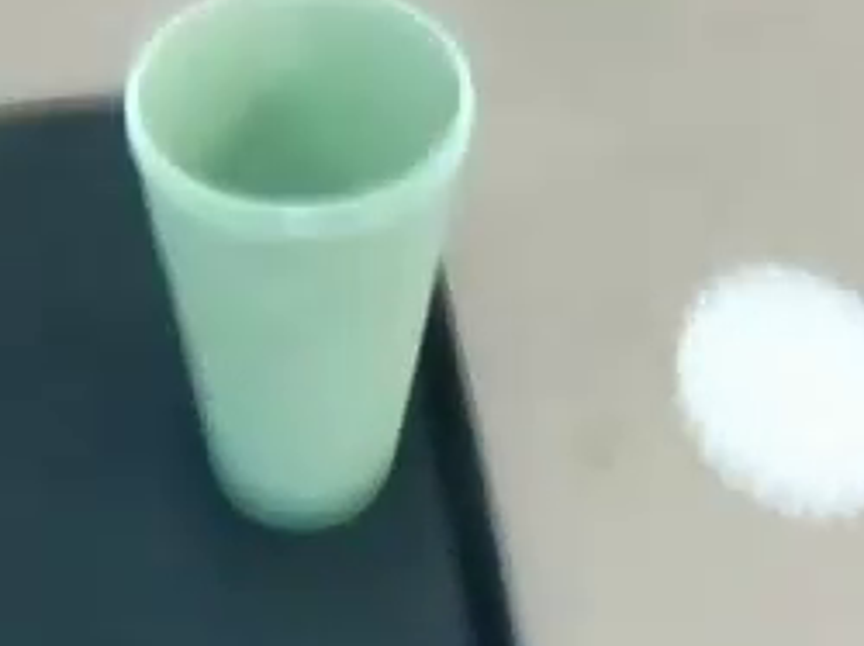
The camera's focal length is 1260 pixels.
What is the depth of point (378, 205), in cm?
28.5
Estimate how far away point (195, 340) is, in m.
0.35
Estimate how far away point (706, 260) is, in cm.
47.9
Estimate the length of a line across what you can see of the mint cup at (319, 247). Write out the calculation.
Actual size ≈ 7.2 cm
Opposite edges: (172, 285), (446, 215)
Apparent size = sqrt((446 - 172)^2 + (285 - 215)^2) = 283 px
